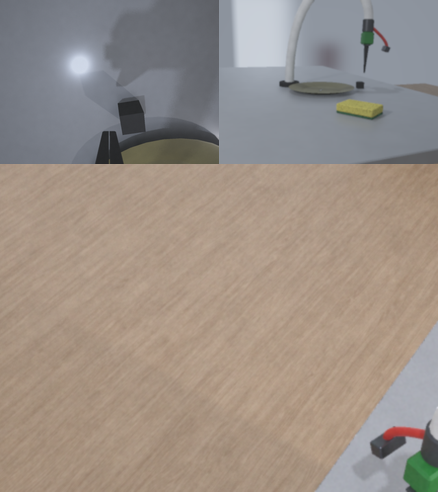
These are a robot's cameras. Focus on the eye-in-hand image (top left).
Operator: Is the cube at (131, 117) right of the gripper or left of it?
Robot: right
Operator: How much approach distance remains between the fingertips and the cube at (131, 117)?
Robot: 4 cm
